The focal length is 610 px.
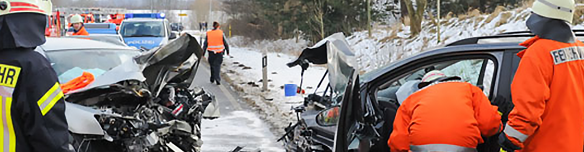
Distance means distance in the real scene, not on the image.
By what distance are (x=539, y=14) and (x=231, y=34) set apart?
40.7 metres

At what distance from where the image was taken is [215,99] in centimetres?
700

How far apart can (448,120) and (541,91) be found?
0.51 meters

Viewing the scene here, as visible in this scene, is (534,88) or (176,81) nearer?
(534,88)

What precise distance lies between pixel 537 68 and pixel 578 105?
0.96 ft

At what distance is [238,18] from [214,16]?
30106mm

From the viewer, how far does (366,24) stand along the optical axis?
102 ft

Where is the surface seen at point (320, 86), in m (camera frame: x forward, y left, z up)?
(13.21, -0.62, -0.23)

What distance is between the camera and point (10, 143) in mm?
2477

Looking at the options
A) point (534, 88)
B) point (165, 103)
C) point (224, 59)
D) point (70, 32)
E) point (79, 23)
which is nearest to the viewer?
point (534, 88)

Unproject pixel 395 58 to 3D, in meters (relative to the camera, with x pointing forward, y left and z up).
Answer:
(18.07, -3.02, 0.51)

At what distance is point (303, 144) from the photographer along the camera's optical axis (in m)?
5.02

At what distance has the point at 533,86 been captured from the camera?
133 inches

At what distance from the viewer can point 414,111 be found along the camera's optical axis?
11.9ft

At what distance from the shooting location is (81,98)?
4861 mm

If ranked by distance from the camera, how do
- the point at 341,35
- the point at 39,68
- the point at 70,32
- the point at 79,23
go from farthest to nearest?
1. the point at 70,32
2. the point at 79,23
3. the point at 341,35
4. the point at 39,68

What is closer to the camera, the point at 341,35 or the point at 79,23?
the point at 341,35

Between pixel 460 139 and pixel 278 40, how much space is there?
34.4 m

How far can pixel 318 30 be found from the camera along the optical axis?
31.2m

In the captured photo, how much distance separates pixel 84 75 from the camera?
5200 millimetres

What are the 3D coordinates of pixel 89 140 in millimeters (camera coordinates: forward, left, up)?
(4592, 1550, -496)

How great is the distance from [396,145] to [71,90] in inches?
106

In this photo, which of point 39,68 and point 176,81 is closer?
point 39,68
